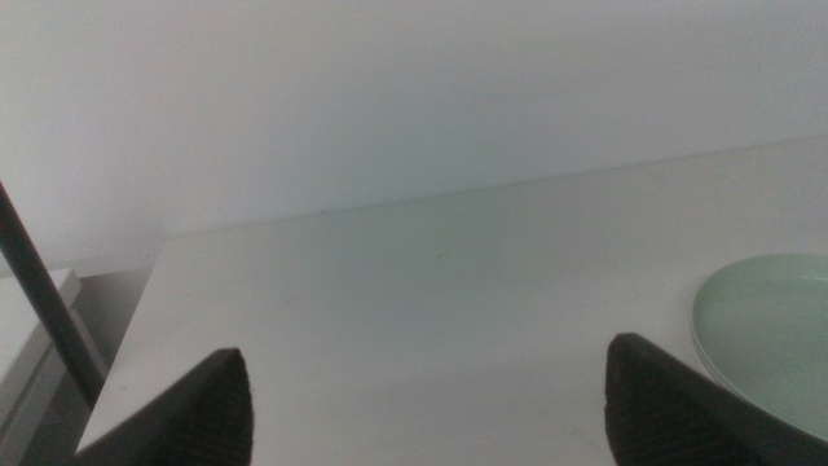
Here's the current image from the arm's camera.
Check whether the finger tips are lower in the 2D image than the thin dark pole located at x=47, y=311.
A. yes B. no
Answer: A
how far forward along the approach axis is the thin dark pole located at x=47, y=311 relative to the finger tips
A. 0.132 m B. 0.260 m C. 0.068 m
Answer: B
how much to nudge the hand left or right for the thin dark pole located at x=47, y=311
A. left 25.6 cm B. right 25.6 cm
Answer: A
